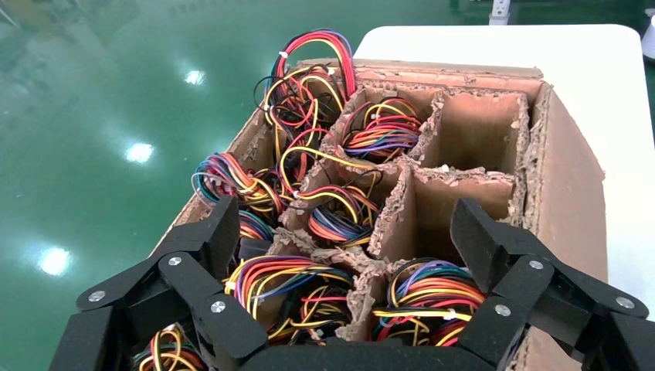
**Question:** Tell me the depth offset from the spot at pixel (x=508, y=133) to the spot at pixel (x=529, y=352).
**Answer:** around -15.3 centimeters

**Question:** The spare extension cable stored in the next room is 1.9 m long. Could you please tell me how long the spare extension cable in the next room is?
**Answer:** The spare extension cable is 1.9 m long.

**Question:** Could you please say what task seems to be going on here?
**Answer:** The gripper seems to be picking up or placing bundles of coloured wires in a divided cardboard box.

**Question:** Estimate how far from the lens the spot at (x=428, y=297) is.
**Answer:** around 20.3 centimeters

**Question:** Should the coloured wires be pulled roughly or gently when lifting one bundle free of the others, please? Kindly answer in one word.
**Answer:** Gently

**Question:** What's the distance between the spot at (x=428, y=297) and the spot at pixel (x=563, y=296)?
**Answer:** around 11.0 centimeters

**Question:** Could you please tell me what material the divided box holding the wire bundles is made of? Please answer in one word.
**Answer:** Cardboard

